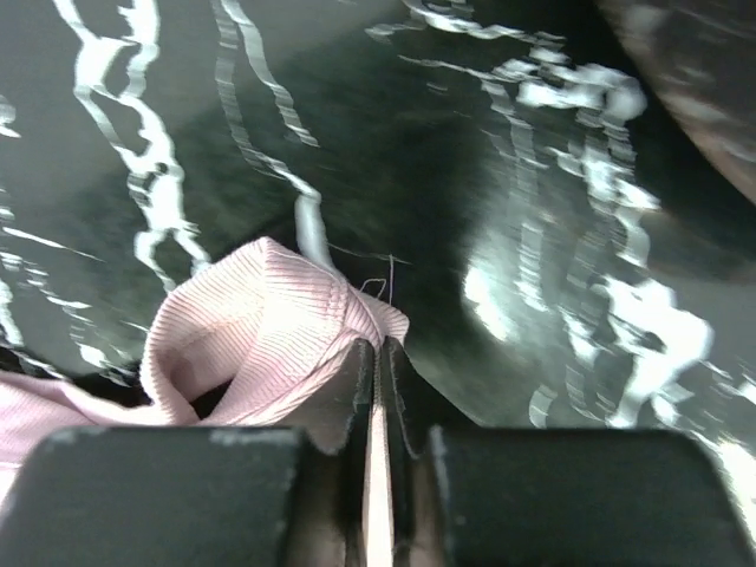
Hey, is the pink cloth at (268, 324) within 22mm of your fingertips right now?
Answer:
no
